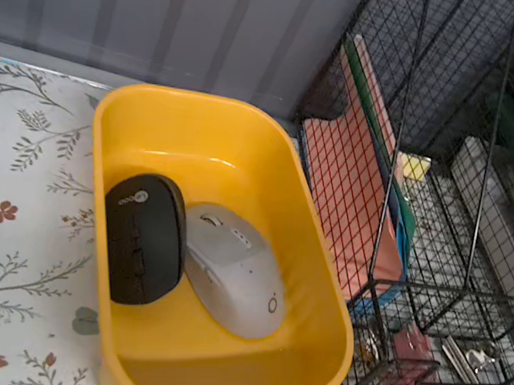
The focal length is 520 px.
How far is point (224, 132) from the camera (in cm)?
45.9
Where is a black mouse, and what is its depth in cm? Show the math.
Position in the image: (142, 242)
Opposite edges: (143, 174), (148, 304)
Span in the image = √((148 − 143)² + (304 − 174)²) = 130 px
True span ≈ 8.7 cm
Depth = focal length × true span ÷ span in the image = 520 × 8.7 ÷ 130 = 34.8 cm
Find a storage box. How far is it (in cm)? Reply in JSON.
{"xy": [217, 373], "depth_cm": 35.6}
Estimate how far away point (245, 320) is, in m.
0.373
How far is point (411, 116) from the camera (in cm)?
62.1
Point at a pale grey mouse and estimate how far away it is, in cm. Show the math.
Position in the image: (239, 273)
Opposite edges: (200, 205), (266, 336)
Span in the image = √((266 − 200)² + (336 − 205)²) = 147 px
True span ≈ 10.6 cm
Depth = focal length × true span ÷ span in the image = 520 × 10.6 ÷ 147 = 37.5 cm
